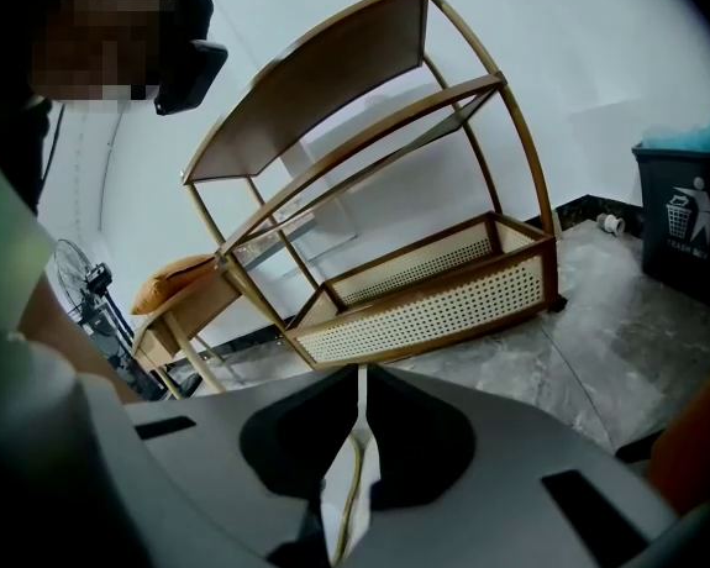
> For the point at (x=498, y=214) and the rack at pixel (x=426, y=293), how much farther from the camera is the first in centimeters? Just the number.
9.0
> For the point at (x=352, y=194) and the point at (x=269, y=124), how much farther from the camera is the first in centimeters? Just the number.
22.0
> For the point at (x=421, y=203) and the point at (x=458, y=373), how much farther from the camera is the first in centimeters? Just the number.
19.2
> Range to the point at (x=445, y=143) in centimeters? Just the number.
42.6
